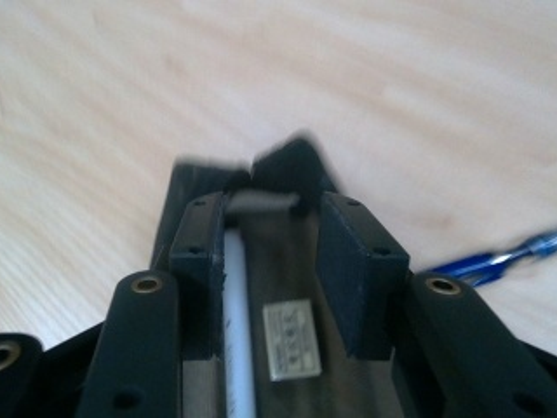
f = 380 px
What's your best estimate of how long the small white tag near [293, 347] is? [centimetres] 3.5 centimeters, roughly.
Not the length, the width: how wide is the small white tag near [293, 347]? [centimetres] 2.3 centimeters
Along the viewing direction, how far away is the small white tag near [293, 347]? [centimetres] Somewhere near 18.0 centimeters.
